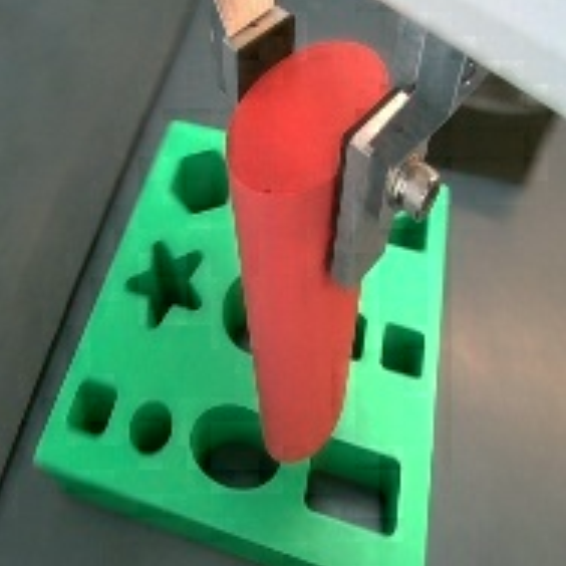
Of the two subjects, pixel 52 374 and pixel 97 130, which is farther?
pixel 97 130

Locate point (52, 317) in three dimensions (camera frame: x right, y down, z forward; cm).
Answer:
(-17.9, 2.0, 36.2)

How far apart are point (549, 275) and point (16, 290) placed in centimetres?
42.3

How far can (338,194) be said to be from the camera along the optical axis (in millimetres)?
124

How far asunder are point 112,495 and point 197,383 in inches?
2.77

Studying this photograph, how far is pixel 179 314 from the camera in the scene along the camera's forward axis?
1.050 ft

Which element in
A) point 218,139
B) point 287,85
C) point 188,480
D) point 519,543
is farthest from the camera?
point 218,139

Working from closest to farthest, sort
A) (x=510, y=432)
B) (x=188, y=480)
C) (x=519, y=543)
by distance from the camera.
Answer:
(x=188, y=480)
(x=519, y=543)
(x=510, y=432)

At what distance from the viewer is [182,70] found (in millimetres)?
508

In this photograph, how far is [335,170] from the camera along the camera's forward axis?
0.119m

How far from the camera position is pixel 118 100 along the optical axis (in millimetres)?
449

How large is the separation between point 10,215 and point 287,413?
270 mm

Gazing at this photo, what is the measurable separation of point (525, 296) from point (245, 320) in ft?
0.748

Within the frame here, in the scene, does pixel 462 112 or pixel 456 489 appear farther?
pixel 462 112

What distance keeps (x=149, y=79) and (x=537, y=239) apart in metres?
0.386

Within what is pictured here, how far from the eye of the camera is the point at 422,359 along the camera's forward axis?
30.8cm

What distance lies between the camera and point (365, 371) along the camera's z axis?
30.2 centimetres

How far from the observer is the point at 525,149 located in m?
0.419

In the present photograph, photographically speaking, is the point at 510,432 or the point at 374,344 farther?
the point at 510,432

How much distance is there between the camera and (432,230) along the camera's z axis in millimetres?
352

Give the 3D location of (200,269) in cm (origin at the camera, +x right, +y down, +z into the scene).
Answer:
(-5.9, -0.7, 33.6)

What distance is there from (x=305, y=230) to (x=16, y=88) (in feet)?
1.130

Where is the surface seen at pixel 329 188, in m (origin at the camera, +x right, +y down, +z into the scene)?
(0.012, -0.018, 0.120)
